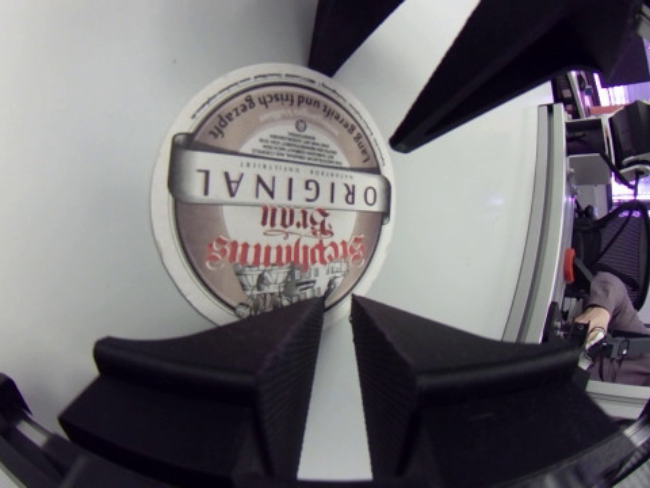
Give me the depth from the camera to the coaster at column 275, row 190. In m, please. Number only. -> 0.129
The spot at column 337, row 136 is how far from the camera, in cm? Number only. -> 12.0
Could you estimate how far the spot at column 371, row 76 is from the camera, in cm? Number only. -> 13.3
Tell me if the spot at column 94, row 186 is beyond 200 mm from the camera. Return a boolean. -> false
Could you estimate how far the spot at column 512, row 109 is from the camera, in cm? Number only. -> 25.0
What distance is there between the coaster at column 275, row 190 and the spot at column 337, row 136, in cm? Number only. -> 3.5
